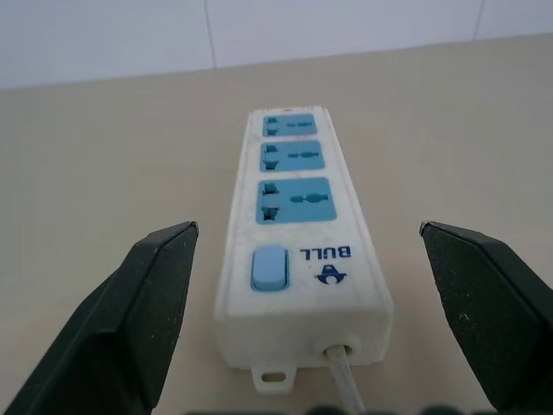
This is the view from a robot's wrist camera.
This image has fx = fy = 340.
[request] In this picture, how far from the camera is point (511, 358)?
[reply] Approximately 6.5 centimetres
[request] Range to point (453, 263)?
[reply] Approximately 8.6 centimetres
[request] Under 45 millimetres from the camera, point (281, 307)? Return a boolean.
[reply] False
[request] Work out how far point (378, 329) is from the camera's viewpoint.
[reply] Approximately 10.3 centimetres
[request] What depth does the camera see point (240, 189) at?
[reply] Approximately 15.4 centimetres
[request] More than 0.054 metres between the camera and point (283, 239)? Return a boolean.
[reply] True
